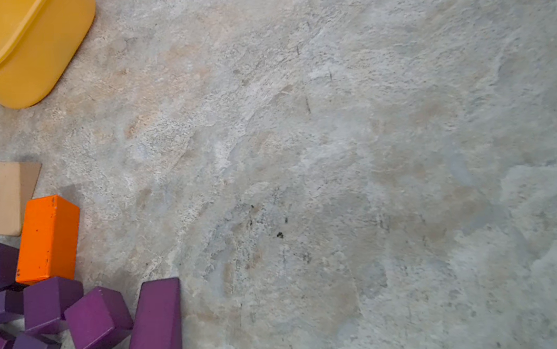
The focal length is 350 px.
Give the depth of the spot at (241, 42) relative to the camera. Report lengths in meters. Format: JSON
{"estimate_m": 0.343}
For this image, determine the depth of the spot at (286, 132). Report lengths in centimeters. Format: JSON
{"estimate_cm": 30.1}
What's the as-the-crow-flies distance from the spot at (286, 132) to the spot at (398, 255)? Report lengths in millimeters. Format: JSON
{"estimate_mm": 120}
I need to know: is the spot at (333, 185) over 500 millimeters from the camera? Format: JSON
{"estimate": false}
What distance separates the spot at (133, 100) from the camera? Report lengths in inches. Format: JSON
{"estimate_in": 13.2}
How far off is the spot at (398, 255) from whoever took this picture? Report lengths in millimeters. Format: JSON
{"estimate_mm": 254}
